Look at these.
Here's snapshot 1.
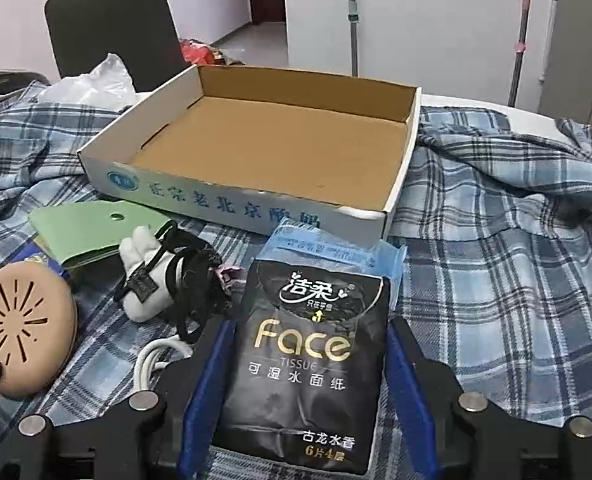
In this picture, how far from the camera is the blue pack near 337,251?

20.0 centimetres

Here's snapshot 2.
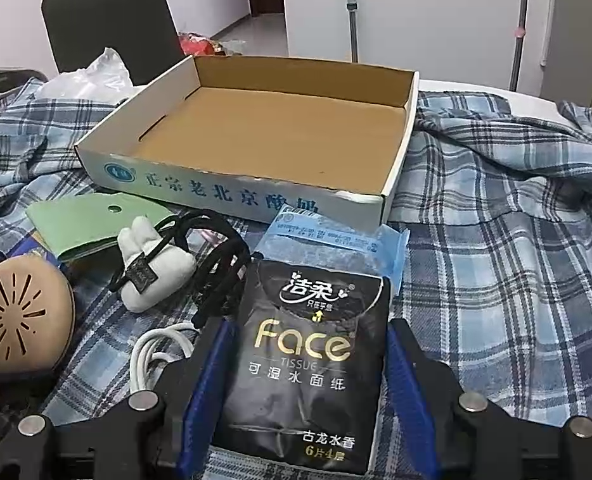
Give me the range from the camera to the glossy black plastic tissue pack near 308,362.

10.7 centimetres

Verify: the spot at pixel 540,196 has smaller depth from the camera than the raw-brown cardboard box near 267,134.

Yes

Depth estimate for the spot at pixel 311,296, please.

11.9 centimetres

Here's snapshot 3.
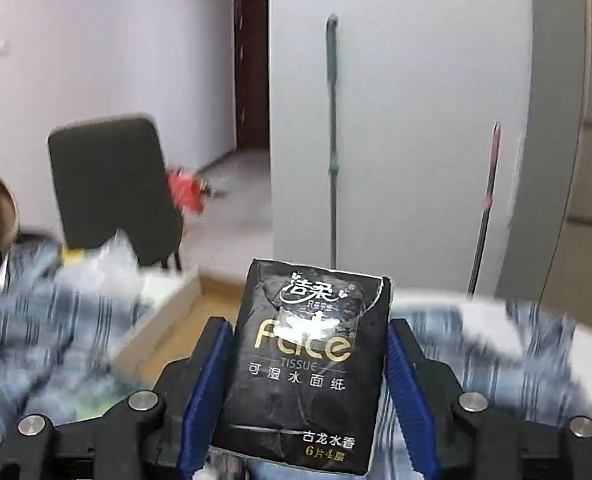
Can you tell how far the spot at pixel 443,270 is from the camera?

149.8 centimetres

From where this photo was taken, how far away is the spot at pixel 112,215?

110.9 centimetres

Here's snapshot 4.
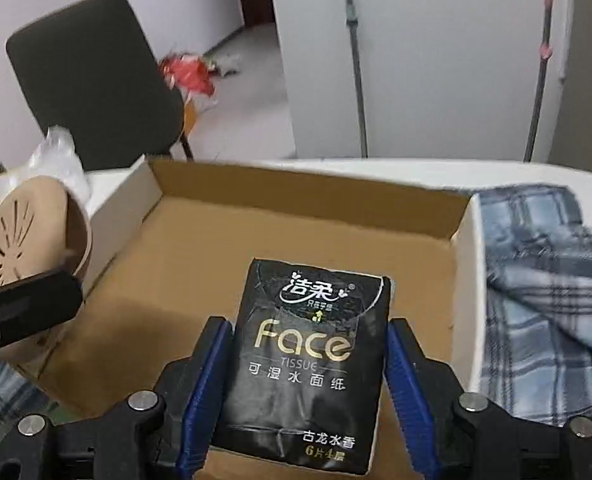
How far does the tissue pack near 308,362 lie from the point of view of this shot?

10.8 centimetres

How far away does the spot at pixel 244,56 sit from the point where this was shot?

295.2 centimetres

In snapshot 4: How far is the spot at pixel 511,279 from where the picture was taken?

20.3 centimetres

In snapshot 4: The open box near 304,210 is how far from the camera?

26.6 centimetres

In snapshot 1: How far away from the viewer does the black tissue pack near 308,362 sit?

10.7 centimetres

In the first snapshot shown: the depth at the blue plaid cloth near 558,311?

19.2 centimetres

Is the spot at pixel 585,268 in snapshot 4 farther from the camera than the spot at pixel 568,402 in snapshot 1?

Yes

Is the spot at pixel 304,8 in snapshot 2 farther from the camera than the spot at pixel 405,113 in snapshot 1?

Yes

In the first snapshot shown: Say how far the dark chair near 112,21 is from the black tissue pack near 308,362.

110.3 centimetres

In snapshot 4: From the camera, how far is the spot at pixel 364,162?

33.4 centimetres

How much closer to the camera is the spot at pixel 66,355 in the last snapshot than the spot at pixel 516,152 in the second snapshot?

5.3 centimetres

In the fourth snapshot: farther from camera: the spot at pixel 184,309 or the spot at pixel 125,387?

The spot at pixel 184,309

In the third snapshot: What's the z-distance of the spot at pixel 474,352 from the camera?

36.6 centimetres

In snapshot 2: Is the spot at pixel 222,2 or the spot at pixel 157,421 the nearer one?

The spot at pixel 157,421

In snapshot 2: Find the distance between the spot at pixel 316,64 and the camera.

34.4 centimetres

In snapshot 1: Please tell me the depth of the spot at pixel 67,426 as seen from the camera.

7.0 centimetres

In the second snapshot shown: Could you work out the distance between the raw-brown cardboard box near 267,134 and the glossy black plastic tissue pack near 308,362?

25.4 centimetres

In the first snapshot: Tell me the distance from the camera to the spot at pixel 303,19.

123.0 centimetres

